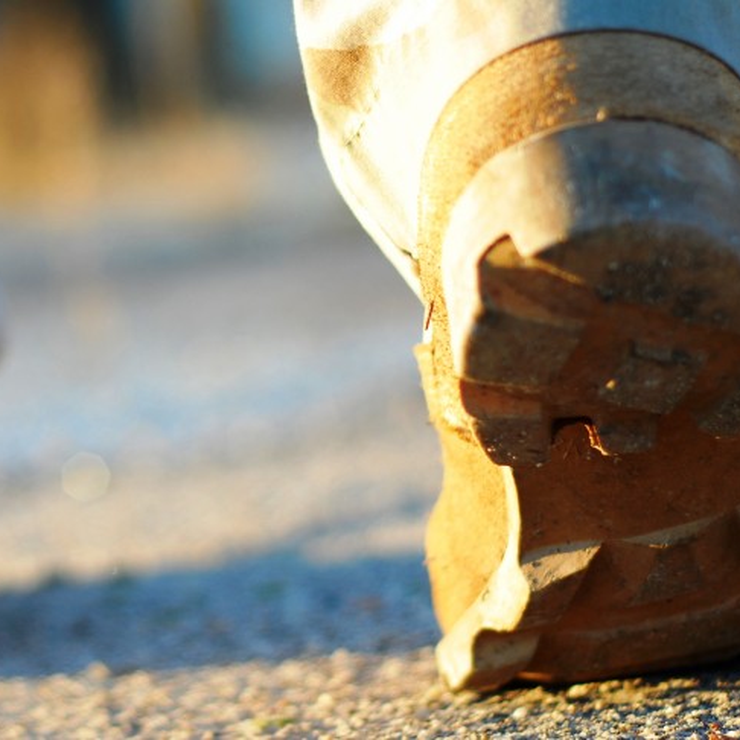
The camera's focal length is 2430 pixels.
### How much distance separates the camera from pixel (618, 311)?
~0.635 m

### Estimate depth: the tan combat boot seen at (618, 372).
~0.647 m

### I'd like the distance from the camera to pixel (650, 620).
~0.721 m

